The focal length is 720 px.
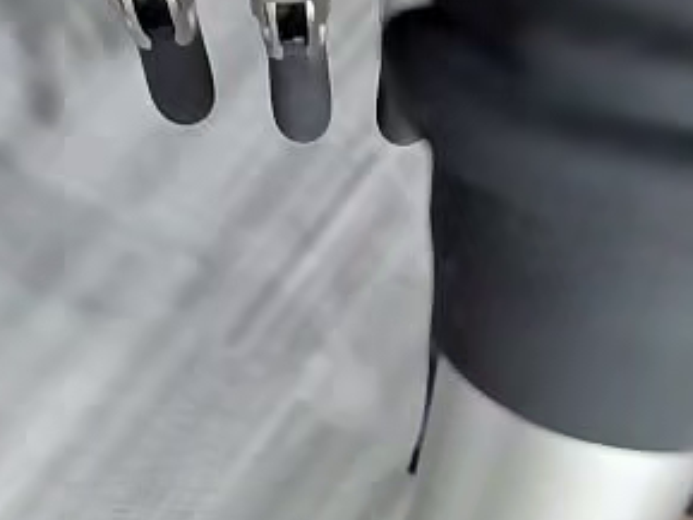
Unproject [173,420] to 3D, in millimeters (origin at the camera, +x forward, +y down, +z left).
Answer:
(589, 131, 140)

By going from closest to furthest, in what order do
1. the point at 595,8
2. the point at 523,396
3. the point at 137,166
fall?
1. the point at 595,8
2. the point at 523,396
3. the point at 137,166

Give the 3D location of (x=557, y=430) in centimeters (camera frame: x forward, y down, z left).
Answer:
(7.3, 1.8, -2.2)

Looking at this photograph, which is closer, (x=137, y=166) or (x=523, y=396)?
(x=523, y=396)

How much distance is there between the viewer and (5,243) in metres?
0.537

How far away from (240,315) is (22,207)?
17.8 cm

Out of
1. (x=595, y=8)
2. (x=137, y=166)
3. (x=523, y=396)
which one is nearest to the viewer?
(x=595, y=8)

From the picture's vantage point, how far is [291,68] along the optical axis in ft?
0.616

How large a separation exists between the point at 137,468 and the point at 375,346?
0.222 meters

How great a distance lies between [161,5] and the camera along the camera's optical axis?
156 millimetres

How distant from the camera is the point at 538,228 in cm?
6.3

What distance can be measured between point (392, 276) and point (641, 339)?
57.9 centimetres

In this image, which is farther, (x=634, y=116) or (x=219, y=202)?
(x=219, y=202)

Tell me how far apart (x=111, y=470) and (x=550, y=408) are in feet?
1.854

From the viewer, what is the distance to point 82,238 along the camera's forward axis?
1.825 feet

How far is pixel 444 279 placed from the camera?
78mm

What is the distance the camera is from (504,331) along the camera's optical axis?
2.81 inches

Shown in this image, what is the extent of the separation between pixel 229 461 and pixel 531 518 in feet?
1.830

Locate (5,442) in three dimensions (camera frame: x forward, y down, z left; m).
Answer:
(0.547, 0.137, 0.253)

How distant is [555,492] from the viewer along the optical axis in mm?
76

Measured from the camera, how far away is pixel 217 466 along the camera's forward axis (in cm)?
60.2

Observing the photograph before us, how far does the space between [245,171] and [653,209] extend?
558 millimetres

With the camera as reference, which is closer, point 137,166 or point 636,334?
point 636,334
